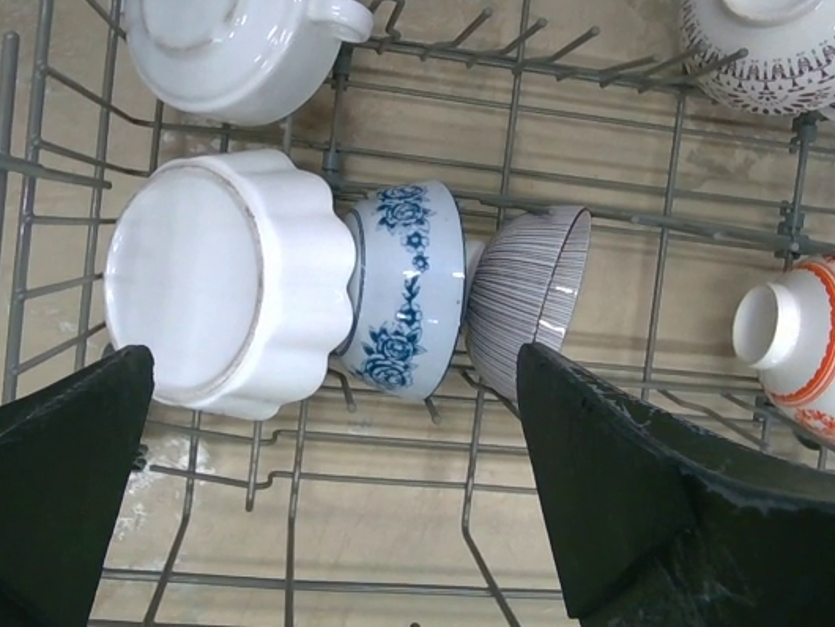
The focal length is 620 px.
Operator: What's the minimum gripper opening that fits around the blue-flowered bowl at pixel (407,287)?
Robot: 5.2 centimeters
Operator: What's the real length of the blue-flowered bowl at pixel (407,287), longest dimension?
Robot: 10.2 centimeters
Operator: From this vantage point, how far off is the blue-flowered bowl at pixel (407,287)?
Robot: 27.3 centimeters
